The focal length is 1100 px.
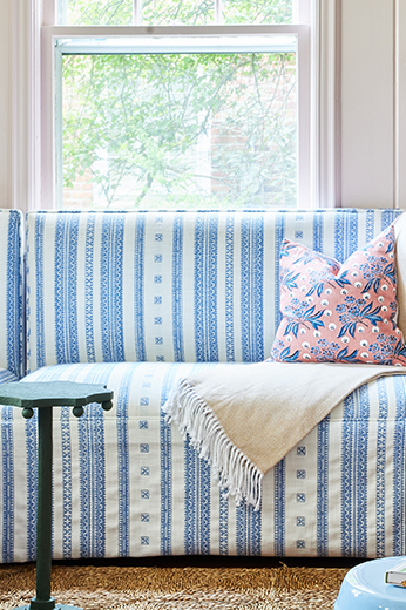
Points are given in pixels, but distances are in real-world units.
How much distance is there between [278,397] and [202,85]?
1393 millimetres

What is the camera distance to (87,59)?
3948 millimetres

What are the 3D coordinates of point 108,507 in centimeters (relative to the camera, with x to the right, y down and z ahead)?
(-26, 56, 312)

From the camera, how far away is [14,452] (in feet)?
10.2

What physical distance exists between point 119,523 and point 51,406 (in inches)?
29.1

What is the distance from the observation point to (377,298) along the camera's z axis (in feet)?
10.7

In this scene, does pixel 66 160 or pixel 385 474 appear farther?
pixel 66 160

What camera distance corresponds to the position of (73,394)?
8.23ft

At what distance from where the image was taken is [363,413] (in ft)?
9.79

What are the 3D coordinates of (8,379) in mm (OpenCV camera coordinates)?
(-597, 228, 3472)

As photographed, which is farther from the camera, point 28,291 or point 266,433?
point 28,291

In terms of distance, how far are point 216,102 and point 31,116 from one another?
25.6 inches

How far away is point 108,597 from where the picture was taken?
9.40 ft

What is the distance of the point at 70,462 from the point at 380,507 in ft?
2.84

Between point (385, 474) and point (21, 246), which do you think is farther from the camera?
point (21, 246)

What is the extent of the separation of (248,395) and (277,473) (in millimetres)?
229

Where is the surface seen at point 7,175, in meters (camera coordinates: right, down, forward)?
(-0.68, -0.45, 3.89)

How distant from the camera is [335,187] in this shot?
12.4ft

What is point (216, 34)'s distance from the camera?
387 centimetres

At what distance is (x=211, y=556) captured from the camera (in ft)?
10.6

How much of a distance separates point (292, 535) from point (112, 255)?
3.63 feet
